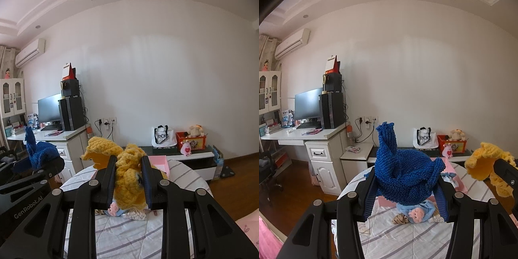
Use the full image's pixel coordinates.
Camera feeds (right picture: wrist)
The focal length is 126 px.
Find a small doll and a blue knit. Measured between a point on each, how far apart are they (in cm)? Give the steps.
Small doll: at (420, 213), depth ≈ 33.2 cm
Blue knit: at (403, 175), depth ≈ 10.5 cm
Offset in the image plane ≈ 19.5 cm
Depth offset = 33.2 − 10.5 = 22.7 cm
Distance = √(offset in the image plane² + depth offset²) = √(19.5² + 22.7²) = 29.9 cm
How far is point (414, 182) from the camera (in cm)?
10.0
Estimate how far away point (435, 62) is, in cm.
147.4
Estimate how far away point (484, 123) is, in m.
1.783
